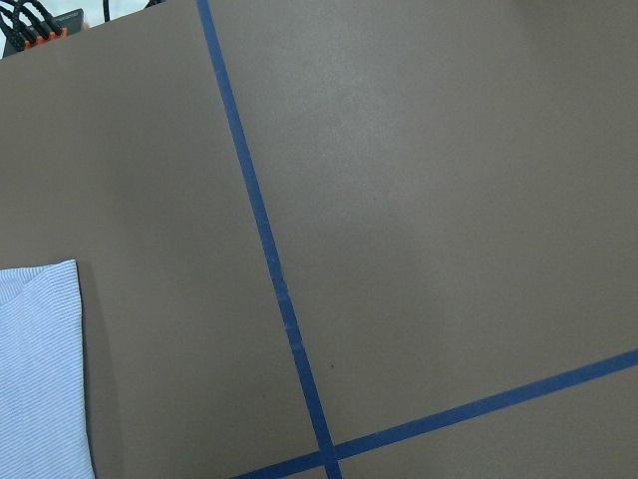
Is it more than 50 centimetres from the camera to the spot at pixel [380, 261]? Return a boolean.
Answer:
false
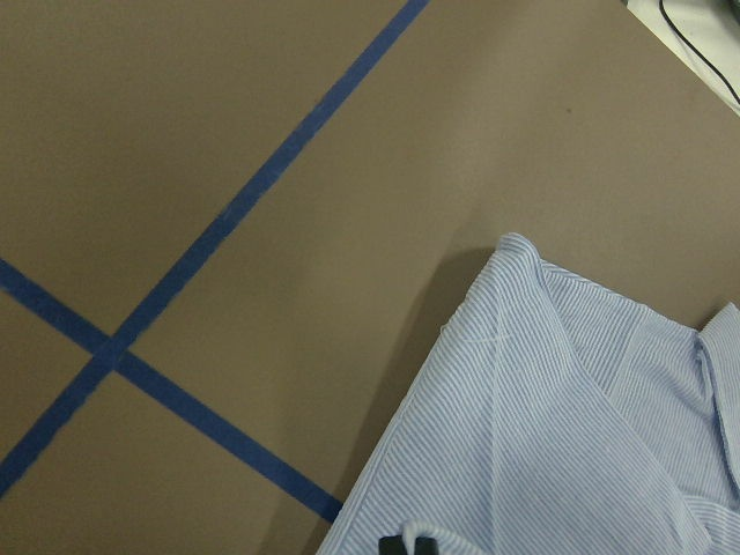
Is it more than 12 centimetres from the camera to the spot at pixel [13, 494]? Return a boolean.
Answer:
true
